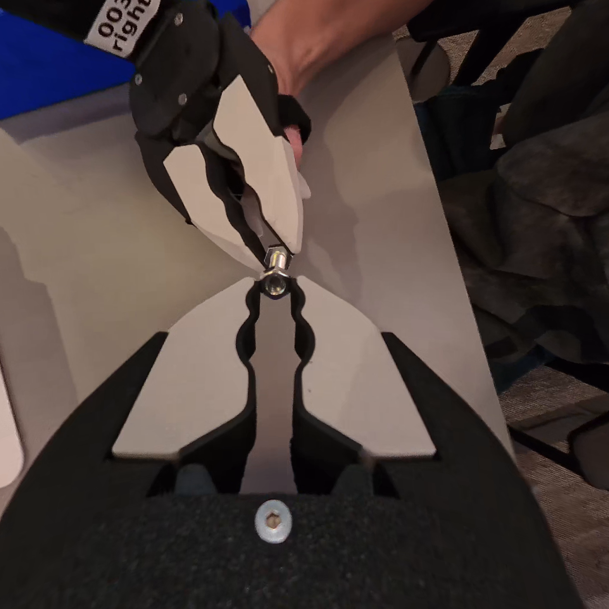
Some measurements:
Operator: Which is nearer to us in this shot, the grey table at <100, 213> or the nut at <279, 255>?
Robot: The nut is the nearer one.
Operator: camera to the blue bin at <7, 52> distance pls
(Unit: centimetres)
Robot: Estimated at 23.2 centimetres.
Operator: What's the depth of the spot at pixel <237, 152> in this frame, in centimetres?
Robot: 15.8 centimetres, roughly.
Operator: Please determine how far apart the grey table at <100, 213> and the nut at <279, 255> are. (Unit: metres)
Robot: It comes to 0.259 metres.
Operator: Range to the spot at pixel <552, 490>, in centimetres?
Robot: It's about 111.2 centimetres away.
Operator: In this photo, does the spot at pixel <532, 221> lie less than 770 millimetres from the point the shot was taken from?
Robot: yes
